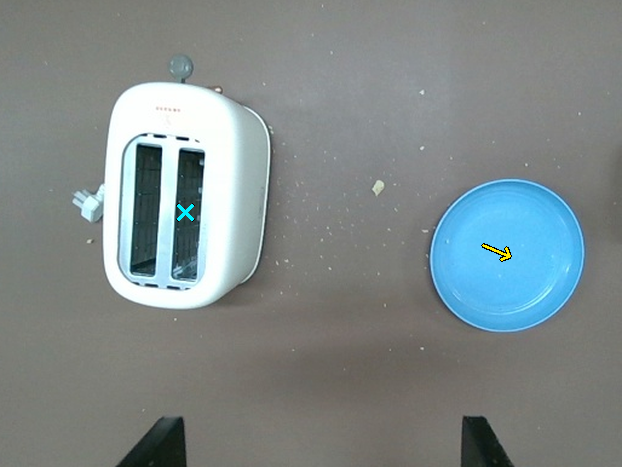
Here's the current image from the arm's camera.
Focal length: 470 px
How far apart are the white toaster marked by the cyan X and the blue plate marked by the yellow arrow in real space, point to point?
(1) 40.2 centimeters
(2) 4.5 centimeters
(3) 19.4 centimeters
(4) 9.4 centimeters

1

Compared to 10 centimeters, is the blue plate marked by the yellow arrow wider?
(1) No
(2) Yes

2

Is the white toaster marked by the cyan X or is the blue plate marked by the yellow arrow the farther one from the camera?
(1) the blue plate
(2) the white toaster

1

